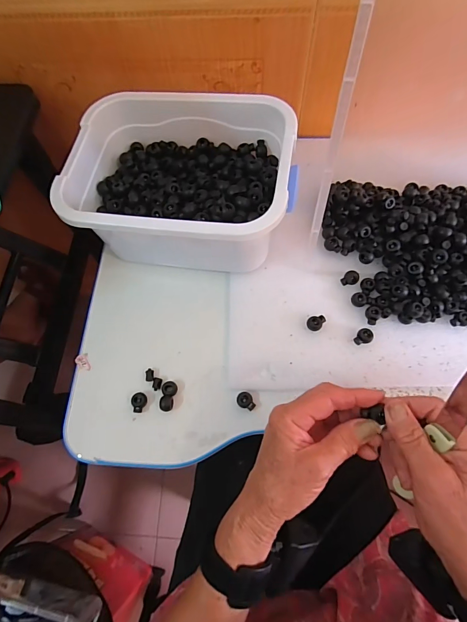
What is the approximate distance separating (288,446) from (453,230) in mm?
333

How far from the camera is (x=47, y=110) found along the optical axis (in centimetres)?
50.8

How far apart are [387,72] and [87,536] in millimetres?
1094

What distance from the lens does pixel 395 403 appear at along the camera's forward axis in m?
0.279

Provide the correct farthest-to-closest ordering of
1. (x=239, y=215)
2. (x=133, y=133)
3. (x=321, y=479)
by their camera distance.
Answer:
(x=133, y=133), (x=239, y=215), (x=321, y=479)

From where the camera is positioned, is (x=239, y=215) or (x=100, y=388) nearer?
(x=239, y=215)

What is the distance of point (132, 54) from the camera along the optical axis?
43.8cm

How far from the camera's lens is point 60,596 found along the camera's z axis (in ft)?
1.940

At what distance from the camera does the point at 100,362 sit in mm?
420

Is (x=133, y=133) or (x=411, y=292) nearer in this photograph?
(x=411, y=292)

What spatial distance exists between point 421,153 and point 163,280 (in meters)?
0.376

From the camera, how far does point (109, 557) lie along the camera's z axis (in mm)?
809

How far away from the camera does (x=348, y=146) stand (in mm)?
436

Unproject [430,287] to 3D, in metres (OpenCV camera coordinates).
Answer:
(0.235, -0.028, 0.407)

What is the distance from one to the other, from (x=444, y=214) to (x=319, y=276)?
0.170 m

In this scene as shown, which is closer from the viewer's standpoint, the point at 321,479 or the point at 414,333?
the point at 321,479

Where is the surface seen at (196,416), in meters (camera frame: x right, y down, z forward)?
(-0.042, 0.120, 0.389)

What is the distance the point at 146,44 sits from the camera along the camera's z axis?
427mm

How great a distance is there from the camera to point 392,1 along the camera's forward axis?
320 millimetres

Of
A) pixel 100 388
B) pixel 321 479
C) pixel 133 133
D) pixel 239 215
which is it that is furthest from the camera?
pixel 133 133

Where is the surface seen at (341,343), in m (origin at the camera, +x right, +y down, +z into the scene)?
(0.127, 0.038, 0.402)

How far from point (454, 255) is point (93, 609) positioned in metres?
0.751

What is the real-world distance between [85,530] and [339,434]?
2.970ft
